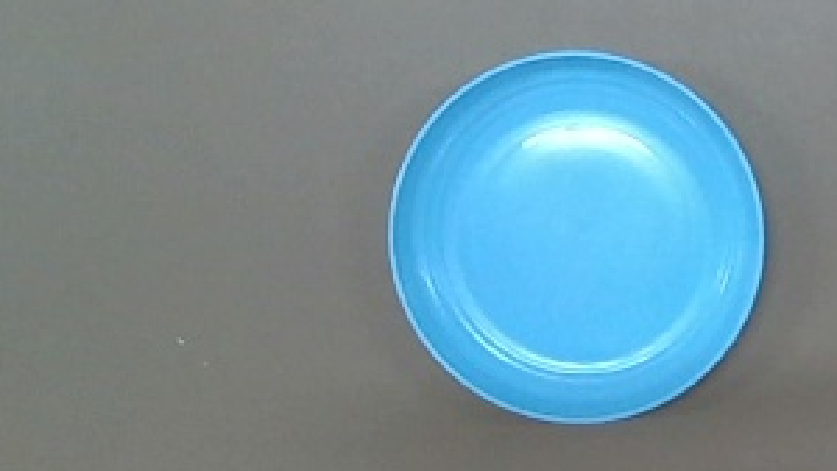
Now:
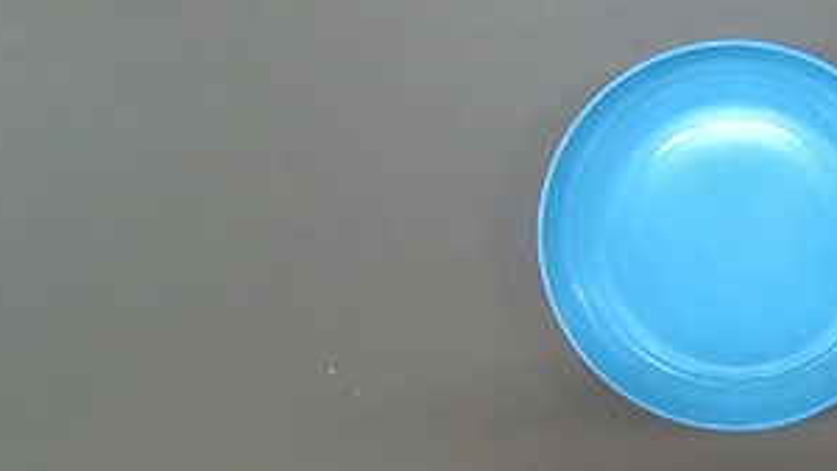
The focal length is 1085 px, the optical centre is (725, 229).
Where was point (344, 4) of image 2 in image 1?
out of view
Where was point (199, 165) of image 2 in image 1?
[62, 132]
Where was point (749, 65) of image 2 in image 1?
[604, 77]
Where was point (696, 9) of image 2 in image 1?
[560, 20]
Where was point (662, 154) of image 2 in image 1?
[517, 155]
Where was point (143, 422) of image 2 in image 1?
out of view
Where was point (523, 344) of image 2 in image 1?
[371, 328]
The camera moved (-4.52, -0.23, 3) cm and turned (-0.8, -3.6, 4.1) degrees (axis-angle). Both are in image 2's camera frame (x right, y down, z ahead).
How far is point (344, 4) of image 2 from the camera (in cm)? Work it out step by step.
Match in image 1: out of view, so can't triangulate
Estimated depth ≈ 56.4 cm
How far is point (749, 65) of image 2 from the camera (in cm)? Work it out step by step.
Match in image 1: (604, 77)
Lens distortion: small
Corrected for the turn = (604, 77) rotated by (0.8, 3.6, -4.1) degrees = (661, 69)
Shift in x = 661 - 749 = -88 px
Pixels from centre = 661 - 725 = -64 px
Depth = (focal length · move right - pixels from centre · move ahead) / shift = (1085 · (-4.52) - (-64) · 3) / (-88) = (-4904.2 - (-192)) / (-88) = -4712.2 / (-88) = 53.5 cm
